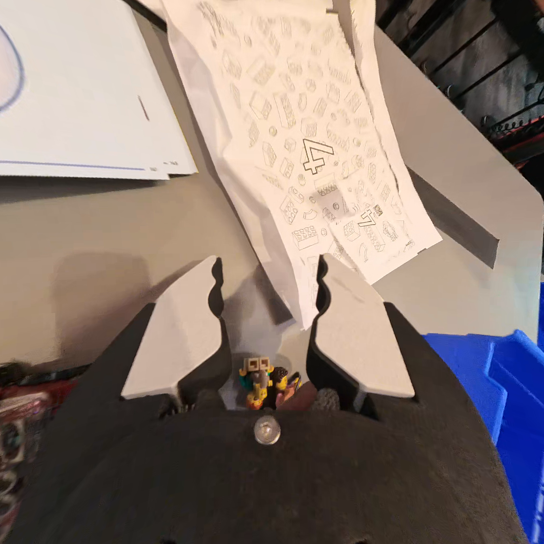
**Find the real distance, not the image one, between the paper bag at pixel x=309, y=147 and the point at x=167, y=264.
a. 73 mm
b. 157 mm**
b. 157 mm

**How far is the point at x=410, y=101 from the point at x=249, y=80?
a. 143 mm
b. 337 mm
c. 517 mm
d. 220 mm**
d. 220 mm

**Guess how far the paper bag at pixel x=309, y=147 is from the lens.
a. 116 mm
b. 204 mm
c. 359 mm
d. 631 mm**
b. 204 mm

**The point at x=249, y=80 and the point at x=453, y=177: which is further from the camera?
a. the point at x=453, y=177
b. the point at x=249, y=80**
a. the point at x=453, y=177

